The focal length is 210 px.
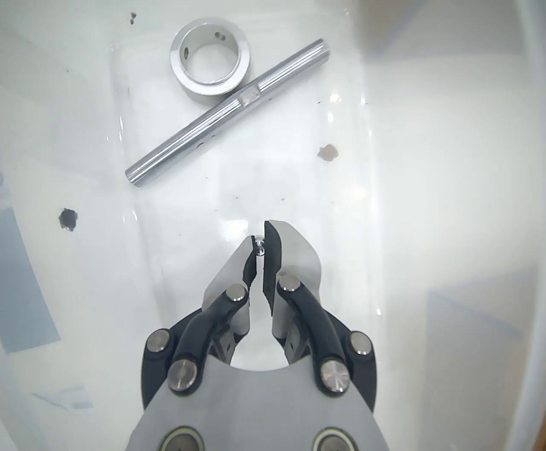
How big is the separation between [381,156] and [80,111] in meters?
0.224

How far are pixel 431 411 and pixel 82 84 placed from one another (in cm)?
40.6

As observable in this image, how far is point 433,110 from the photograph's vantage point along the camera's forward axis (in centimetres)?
14.9

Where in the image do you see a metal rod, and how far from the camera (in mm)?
(225,111), 140 mm

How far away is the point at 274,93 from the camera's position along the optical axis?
143 mm

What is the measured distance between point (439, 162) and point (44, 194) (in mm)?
305

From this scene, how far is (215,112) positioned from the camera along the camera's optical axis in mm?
139

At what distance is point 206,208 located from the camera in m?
0.151

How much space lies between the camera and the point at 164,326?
15.8cm

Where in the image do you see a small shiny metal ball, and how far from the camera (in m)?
[260,247], 0.120 m

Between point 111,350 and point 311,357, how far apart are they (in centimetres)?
17.9

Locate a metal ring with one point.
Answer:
(210, 65)

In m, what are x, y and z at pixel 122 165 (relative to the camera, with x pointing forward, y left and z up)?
(0.145, 0.106, 0.041)

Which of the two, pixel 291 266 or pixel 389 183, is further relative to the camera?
pixel 389 183

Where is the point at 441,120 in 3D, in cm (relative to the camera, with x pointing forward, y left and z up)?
(15.0, -13.6, 7.9)

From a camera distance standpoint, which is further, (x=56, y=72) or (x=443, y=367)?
(x=443, y=367)

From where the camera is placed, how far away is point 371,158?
0.497 feet

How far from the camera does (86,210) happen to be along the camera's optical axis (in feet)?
0.481

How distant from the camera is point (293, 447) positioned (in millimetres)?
43

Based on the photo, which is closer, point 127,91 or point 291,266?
point 291,266
